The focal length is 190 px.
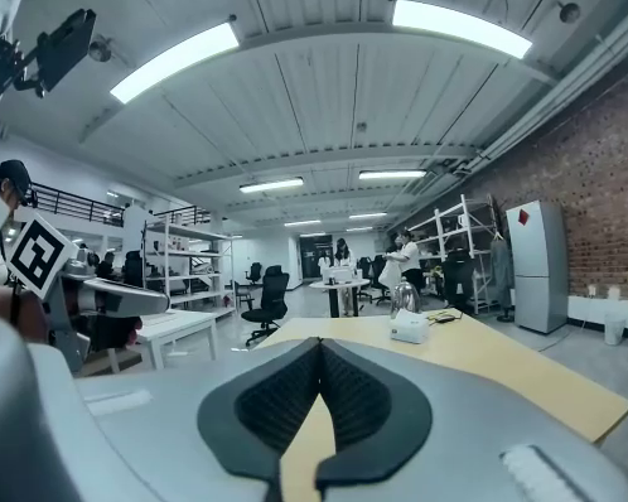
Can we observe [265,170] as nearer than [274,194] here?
Yes

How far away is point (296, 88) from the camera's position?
1.63m

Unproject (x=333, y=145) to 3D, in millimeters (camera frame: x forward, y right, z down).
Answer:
(2707, 293, -1627)

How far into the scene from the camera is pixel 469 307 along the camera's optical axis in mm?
2623

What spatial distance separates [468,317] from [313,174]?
11.585ft

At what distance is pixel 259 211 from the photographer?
4.96 meters

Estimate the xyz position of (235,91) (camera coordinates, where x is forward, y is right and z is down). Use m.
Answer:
(1.567, -0.842, -1.658)

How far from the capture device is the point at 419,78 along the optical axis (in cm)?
140.5

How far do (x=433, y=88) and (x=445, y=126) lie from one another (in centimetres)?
85.6

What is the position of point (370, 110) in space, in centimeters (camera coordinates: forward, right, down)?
(196.2, 67.7, -172.8)

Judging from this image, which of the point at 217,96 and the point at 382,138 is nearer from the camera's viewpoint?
the point at 217,96

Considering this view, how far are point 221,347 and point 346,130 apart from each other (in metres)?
3.56

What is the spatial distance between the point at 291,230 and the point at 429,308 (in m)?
3.89

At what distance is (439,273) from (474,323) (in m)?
3.47

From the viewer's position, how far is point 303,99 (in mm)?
1775

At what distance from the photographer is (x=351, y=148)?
109.40 inches

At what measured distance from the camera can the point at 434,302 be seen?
3648 millimetres

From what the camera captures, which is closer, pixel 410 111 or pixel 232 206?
pixel 410 111

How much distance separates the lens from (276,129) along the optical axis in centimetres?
227.1

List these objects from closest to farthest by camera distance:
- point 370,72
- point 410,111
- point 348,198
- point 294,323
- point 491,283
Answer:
point 294,323 < point 370,72 < point 410,111 < point 491,283 < point 348,198

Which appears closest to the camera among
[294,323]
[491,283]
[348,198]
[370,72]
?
[294,323]

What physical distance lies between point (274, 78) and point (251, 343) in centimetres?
326.8

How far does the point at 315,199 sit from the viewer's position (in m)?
4.65
